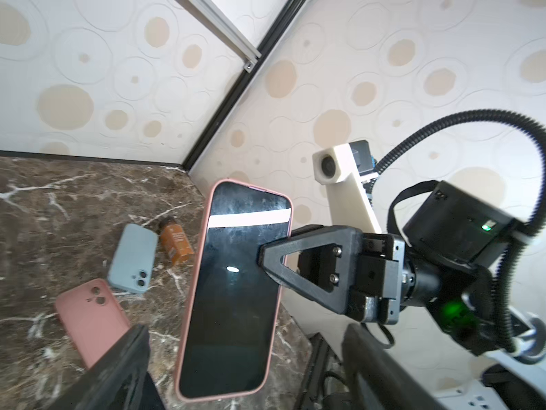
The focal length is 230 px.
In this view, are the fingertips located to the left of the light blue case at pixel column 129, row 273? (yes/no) no
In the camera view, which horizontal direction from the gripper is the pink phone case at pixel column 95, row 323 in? left
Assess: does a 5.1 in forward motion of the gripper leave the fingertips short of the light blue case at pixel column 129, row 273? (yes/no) yes
